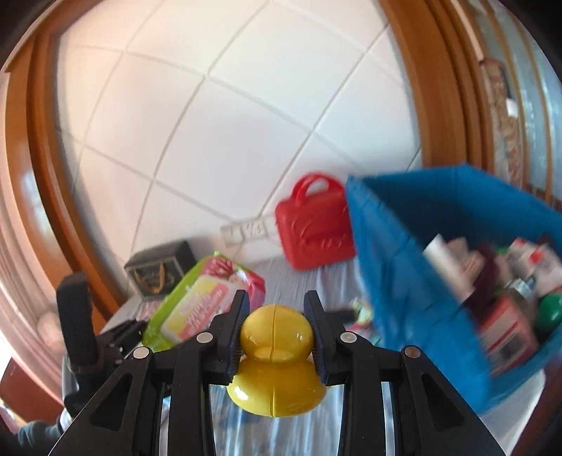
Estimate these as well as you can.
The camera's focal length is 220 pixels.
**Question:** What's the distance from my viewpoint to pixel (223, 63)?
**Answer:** Approx. 54.1 centimeters

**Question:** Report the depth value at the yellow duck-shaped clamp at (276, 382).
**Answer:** Approx. 7.1 centimeters

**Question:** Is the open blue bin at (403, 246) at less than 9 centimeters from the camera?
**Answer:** No

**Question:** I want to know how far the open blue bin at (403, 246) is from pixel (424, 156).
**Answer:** Approx. 70.0 centimeters

